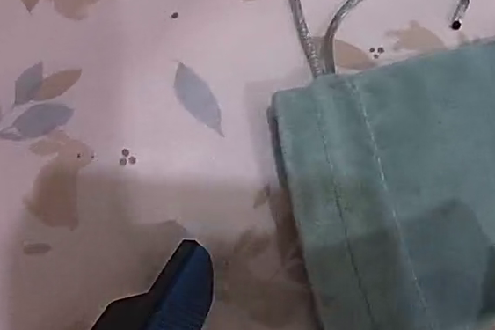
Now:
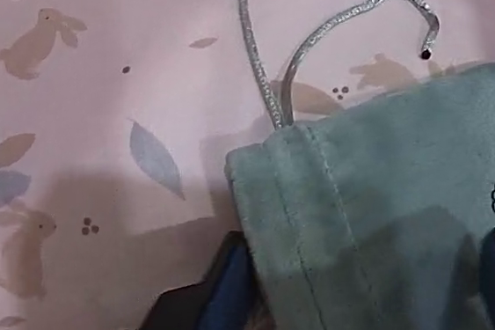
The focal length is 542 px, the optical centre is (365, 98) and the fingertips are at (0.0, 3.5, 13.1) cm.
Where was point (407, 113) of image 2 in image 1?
[437, 75]
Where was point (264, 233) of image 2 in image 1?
[304, 171]
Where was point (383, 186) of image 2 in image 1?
[413, 139]
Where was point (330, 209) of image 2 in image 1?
[366, 154]
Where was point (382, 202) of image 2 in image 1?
[412, 154]
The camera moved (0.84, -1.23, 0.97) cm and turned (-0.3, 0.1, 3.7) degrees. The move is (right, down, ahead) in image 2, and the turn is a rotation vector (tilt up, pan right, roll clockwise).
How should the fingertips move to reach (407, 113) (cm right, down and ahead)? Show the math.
In image 1: (437, 75)
Lens distortion: small
With the camera's turn undone = (437, 75) rotated by (0.3, -0.1, -3.7) degrees = (434, 68)
Parallax in y = 68 - 113 = -45 px
Pixels from centre = 68 - 98 = -30 px
Depth = (focal length * move down - pixels from centre * move ahead) / parallax = (542 * (-1.23) - (-30) * 0.97) / (-45) = (-666.66 - (-29.1)) / (-45) = -637.56 / (-45) = 14.2 cm
Right of the camera = (x - centre x) * depth / focal length = (407 - 365) * 14.2 / 542 = 1.1 cm
Down from the camera = (y - centre y) * depth / focal length = (113 - 98) * 14.2 / 542 = 0.4 cm
Offset = (right, down, depth) - fingertips = (1.1, 0.4, 14.2) - (0.0, 3.5, 13.1) = (1.1, -3.1, 1.1) cm
Between the fingers? no
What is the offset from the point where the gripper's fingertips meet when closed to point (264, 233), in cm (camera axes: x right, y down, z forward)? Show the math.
In image 1: (304, 171)
Lens distortion: small
With the camera's turn undone = (304, 171) rotated by (0.3, -0.1, -3.7) degrees = (308, 172)
Parallax in y = 172 - 233 = -61 px
Pixels from centre = 172 - 98 = 74 px
Depth = (focal length * move down - pixels from centre * move ahead) / parallax = (542 * (-1.23) - 74 * 0.97) / (-61) = (-666.66 - 71.78) / (-61) = -738.44 / (-61) = 12.1 cm
Right of the camera = (x - centre x) * depth / focal length = (264 - 365) * 12.1 / 542 = -2.3 cm
Down from the camera = (y - centre y) * depth / focal length = (233 - 98) * 12.1 / 542 = 3.0 cm
Offset = (right, down, depth) - fingertips = (-2.3, 3.0, 12.1) - (0.0, 3.5, 13.1) = (-2.3, -0.5, -1.0) cm
Between the fingers? maybe
